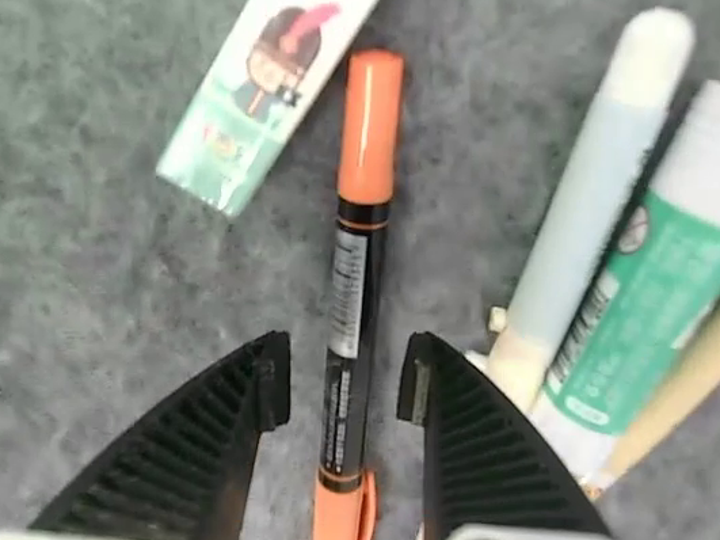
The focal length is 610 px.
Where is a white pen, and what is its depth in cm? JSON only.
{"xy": [601, 186], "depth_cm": 12.0}
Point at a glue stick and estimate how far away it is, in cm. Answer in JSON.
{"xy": [662, 295], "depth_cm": 12.3}
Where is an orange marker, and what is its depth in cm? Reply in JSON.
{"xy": [355, 200], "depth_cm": 12.5}
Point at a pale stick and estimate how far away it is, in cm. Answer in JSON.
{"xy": [711, 362], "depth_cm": 13.9}
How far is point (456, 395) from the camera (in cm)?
10.9
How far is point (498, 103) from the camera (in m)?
0.12
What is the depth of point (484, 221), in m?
0.13
